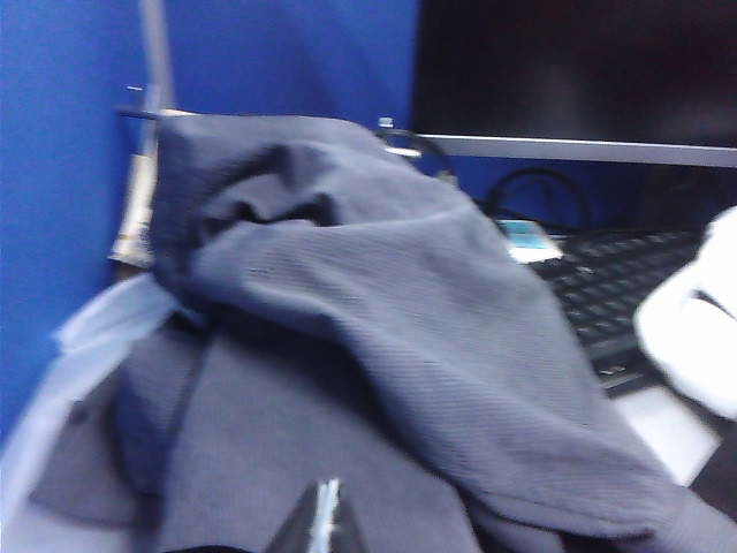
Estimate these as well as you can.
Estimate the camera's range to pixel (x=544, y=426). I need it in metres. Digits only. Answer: 0.199
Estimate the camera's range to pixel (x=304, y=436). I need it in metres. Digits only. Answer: 0.194
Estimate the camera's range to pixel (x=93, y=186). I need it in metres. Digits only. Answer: 0.385
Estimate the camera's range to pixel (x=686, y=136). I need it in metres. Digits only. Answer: 0.433
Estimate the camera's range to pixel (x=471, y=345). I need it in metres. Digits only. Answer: 0.233
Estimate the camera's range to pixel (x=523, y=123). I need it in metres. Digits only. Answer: 0.423
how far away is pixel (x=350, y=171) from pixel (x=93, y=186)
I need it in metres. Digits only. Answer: 0.233
